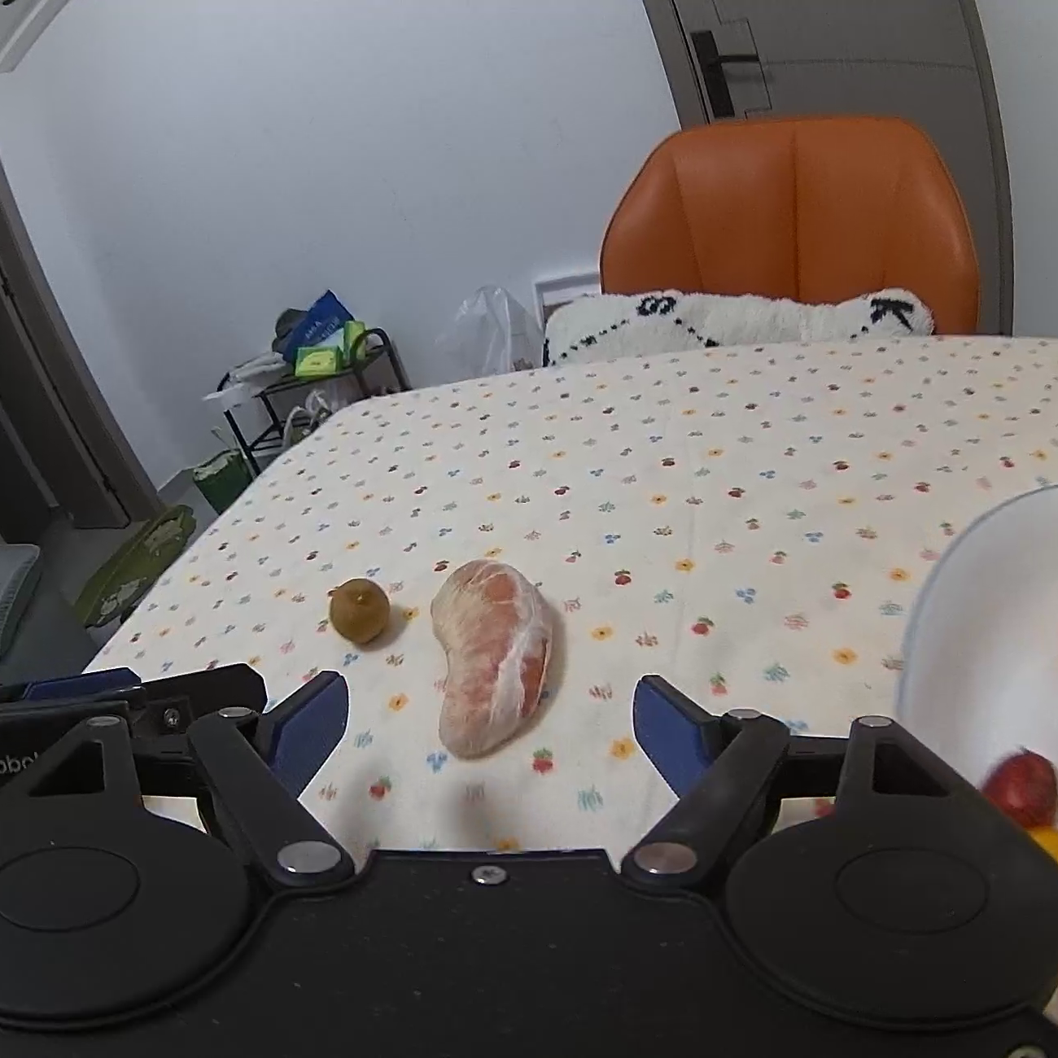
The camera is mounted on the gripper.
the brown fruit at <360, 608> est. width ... 3 cm
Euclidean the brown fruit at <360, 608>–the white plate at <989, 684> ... 23 cm
